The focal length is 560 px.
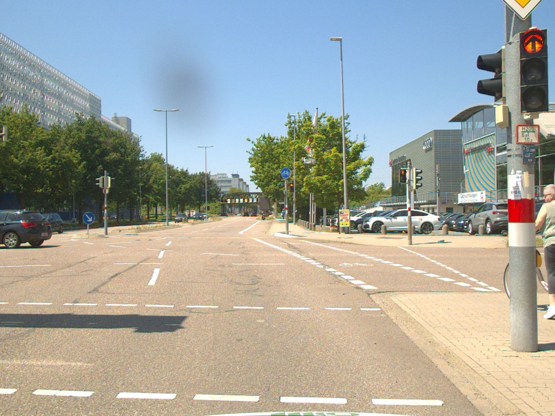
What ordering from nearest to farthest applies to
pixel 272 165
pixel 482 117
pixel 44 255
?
pixel 44 255 < pixel 482 117 < pixel 272 165

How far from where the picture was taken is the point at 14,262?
51.1 ft

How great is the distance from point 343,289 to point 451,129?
69.8 metres

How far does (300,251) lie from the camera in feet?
63.2

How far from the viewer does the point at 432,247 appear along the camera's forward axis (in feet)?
68.2

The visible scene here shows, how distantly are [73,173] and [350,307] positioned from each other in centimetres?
6581

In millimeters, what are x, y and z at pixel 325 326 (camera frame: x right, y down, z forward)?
(627, 1466, 7269)

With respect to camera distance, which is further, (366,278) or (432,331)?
(366,278)

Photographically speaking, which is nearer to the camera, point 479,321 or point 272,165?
point 479,321

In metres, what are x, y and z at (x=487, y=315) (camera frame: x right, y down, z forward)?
(2.92, 1.43, 7.75)

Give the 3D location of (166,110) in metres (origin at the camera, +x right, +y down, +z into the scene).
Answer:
(-10.13, -8.44, 51.11)

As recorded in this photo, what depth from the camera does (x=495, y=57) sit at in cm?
619

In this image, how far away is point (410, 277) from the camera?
12.0 meters

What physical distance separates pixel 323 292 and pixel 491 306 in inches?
111

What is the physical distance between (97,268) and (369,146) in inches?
879

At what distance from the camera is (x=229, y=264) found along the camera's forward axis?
14835 millimetres

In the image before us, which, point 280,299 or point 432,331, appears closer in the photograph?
point 432,331

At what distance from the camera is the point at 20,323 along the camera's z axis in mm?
7250

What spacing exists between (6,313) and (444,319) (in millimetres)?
6040

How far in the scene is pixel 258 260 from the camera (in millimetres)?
15816

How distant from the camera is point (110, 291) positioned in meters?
9.85

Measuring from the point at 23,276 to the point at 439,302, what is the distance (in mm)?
8854

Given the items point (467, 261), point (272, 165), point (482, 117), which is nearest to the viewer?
point (467, 261)
